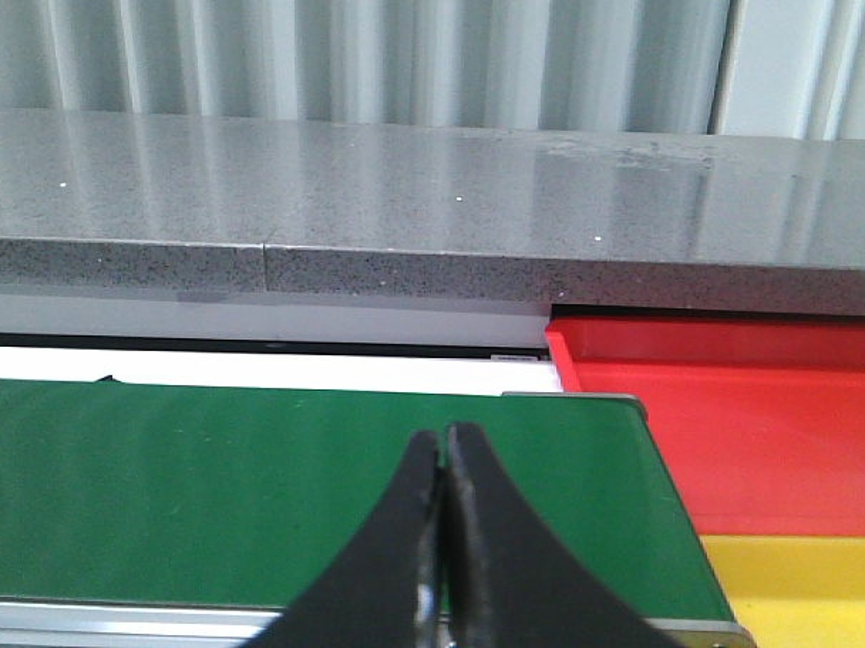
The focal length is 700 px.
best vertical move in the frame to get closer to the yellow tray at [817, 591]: down
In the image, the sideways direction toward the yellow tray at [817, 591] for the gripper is right.
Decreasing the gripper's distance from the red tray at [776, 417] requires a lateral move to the right.
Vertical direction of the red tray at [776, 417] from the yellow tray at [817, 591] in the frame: up
